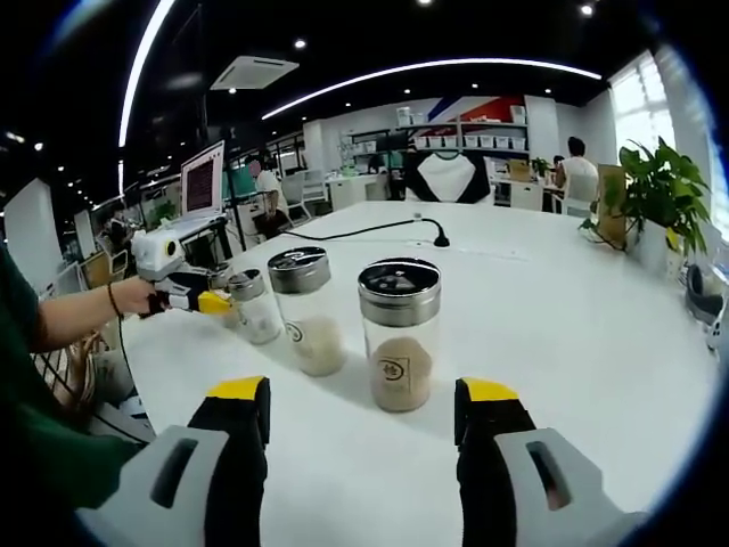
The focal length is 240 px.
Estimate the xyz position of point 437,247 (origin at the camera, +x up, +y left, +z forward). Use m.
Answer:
(0.055, -0.166, 0.512)

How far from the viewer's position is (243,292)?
0.247 meters

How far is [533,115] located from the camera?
117.18 inches

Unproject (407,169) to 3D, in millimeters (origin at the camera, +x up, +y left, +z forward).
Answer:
(560, -241, 1199)

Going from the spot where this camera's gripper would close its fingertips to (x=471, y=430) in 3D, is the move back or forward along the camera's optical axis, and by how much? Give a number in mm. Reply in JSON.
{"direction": "back", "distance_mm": 60}

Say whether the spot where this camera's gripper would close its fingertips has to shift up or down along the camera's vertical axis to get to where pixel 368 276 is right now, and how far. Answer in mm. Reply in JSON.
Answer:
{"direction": "up", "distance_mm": 53}

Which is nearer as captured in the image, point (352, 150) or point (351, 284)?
point (351, 284)

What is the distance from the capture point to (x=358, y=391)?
0.676ft

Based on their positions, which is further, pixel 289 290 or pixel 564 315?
pixel 564 315

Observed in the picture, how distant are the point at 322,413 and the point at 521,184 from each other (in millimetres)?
2797

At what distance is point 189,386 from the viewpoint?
0.677 ft

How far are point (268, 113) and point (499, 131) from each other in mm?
4706

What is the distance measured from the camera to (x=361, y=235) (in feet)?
2.167

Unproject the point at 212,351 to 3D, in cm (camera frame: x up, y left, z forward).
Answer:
(-10.6, 20.3, 26.7)

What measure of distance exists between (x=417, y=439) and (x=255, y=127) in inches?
99.47

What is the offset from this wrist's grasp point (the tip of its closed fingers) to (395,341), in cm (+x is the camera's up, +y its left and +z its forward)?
(1.3, -0.9, 1.8)

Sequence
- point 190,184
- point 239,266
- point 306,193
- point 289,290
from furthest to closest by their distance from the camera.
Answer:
1. point 306,193
2. point 190,184
3. point 239,266
4. point 289,290

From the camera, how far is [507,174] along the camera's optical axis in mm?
2355

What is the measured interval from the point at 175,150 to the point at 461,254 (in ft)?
19.553

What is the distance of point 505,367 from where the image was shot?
0.199 m

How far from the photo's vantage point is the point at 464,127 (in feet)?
12.873

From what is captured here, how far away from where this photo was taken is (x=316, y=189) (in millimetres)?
3415

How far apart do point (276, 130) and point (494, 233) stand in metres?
6.598

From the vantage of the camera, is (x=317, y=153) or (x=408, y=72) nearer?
(x=408, y=72)

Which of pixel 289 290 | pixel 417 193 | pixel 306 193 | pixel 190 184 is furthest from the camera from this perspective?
pixel 306 193

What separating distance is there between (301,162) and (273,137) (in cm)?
107.7

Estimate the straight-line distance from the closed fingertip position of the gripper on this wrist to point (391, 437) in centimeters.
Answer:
8.2
